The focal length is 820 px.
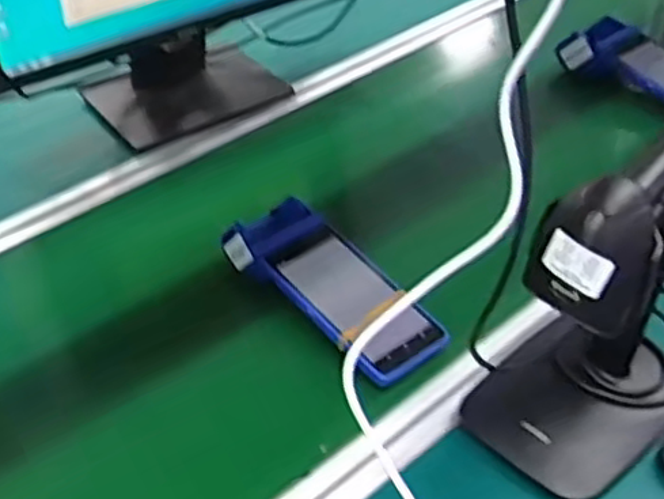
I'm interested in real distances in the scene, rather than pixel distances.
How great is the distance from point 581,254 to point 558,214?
31 mm

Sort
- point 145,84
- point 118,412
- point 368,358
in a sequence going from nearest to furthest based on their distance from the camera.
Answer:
point 368,358 < point 145,84 < point 118,412

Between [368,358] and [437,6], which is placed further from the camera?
[437,6]

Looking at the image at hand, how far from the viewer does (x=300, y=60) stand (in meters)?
1.138

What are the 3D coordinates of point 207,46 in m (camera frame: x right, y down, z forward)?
(-0.162, -0.257, 1.058)

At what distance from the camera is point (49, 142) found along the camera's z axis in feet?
3.130

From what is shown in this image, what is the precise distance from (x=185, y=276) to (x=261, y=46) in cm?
32.8

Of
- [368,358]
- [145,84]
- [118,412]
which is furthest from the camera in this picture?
[118,412]

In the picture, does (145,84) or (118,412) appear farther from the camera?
(118,412)

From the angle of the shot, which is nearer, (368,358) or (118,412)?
(368,358)

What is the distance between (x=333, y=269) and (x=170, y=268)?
470 millimetres

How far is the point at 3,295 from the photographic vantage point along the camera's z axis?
1055 millimetres

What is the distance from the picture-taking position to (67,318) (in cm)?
110.0

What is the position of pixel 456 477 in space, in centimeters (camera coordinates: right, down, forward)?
(8.9, 16.4, 58.7)

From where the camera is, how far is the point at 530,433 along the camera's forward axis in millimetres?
611

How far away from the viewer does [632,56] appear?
1084mm

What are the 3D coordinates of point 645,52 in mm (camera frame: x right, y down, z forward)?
(385, -242, 1067)

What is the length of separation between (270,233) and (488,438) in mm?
280

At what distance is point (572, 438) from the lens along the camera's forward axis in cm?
60.8

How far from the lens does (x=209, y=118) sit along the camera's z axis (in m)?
0.996

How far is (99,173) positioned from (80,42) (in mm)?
146

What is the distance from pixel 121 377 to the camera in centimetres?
115.4

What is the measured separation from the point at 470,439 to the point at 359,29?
70.0 centimetres
